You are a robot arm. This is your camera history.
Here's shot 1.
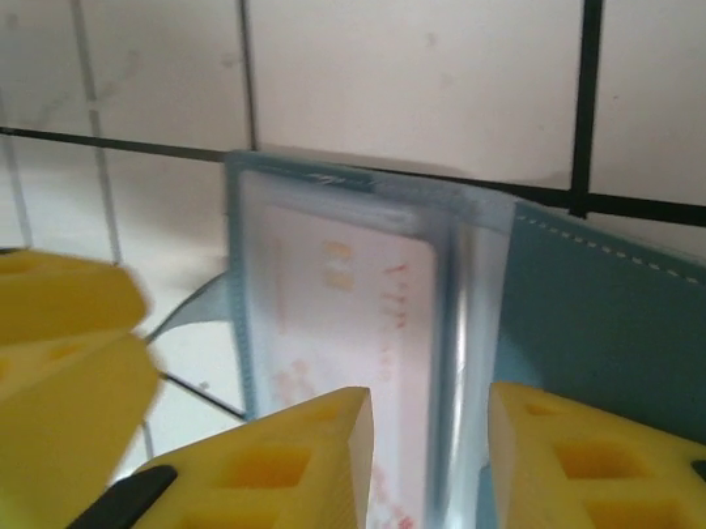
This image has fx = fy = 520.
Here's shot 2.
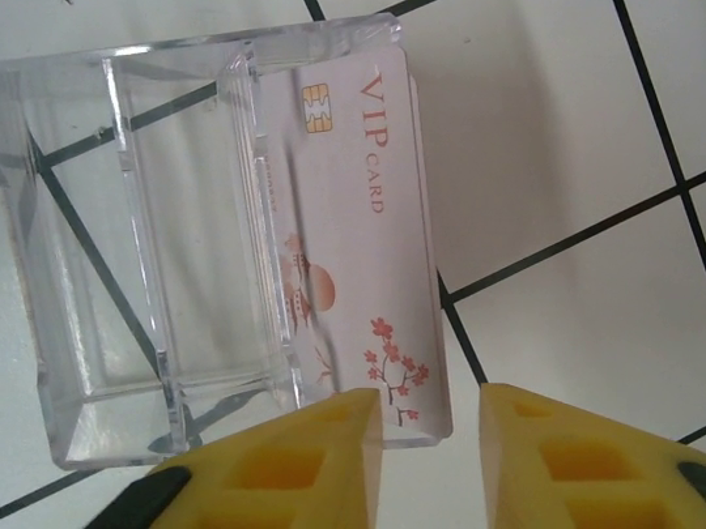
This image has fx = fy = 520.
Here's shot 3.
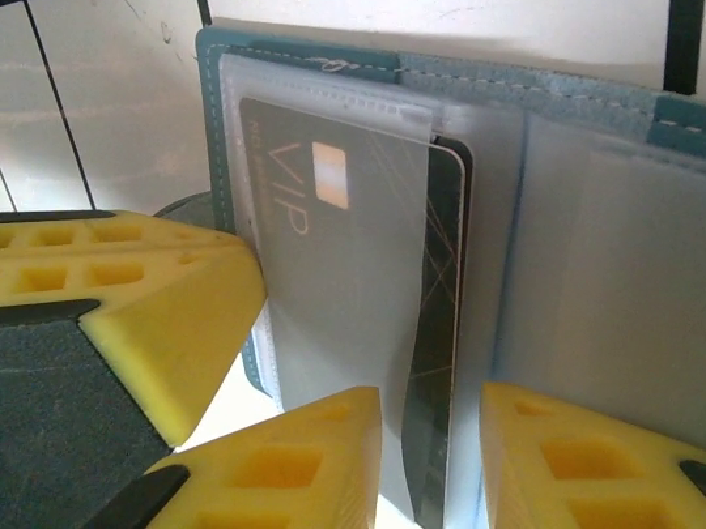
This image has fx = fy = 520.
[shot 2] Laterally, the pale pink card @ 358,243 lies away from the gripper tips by 16 mm left.
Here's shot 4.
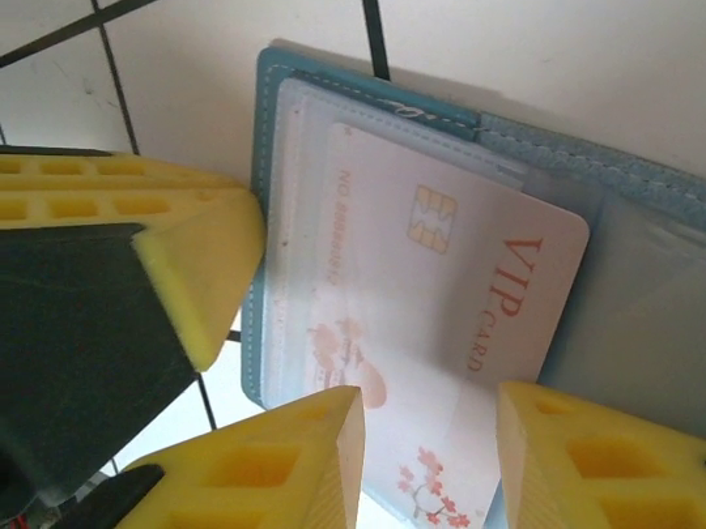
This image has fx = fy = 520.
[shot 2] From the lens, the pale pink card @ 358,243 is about 125 mm away.
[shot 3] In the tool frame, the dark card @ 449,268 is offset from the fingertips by 3 mm right, 27 mm up and 5 mm forward.
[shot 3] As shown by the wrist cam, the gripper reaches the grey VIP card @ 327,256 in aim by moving up.
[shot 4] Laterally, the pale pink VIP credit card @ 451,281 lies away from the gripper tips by 4 mm right.
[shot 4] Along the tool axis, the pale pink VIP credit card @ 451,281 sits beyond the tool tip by 16 mm.
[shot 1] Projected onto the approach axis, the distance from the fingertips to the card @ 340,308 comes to 42 mm.
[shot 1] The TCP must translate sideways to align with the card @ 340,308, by 22 mm left.
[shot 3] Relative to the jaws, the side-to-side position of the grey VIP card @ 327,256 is 20 mm left.
